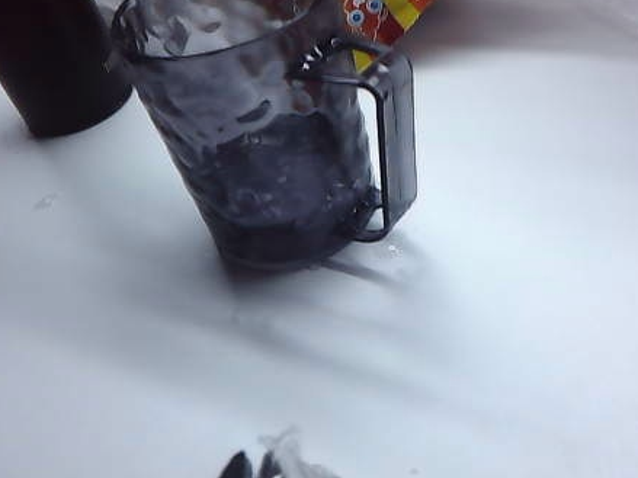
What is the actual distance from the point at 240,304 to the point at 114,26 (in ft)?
0.354

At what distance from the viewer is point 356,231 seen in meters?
0.256

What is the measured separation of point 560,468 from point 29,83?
302 mm

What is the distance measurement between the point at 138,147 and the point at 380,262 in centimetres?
15.7

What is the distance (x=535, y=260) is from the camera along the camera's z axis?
0.235m

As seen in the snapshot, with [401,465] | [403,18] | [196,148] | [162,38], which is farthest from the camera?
[403,18]

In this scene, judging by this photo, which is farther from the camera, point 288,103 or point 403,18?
point 403,18

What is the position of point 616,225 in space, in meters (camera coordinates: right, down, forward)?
(0.106, -0.005, 0.237)

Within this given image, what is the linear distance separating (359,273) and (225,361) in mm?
58

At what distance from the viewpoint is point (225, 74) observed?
192 mm

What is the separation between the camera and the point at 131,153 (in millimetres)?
336

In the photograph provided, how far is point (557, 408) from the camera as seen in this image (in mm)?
197

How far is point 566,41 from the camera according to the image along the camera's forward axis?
1.050 feet

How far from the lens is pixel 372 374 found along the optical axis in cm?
21.8

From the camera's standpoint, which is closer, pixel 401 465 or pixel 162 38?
pixel 401 465

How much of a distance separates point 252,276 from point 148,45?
94 millimetres

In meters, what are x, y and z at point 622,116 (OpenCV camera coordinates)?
(0.127, -0.051, 0.275)

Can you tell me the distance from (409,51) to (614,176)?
136mm

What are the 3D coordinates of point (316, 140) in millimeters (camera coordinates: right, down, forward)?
(-1, -33, 218)

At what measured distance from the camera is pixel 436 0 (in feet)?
1.232

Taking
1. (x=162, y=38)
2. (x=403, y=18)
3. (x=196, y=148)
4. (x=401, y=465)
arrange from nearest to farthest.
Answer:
(x=401, y=465) < (x=196, y=148) < (x=162, y=38) < (x=403, y=18)

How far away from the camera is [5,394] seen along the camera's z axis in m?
0.246
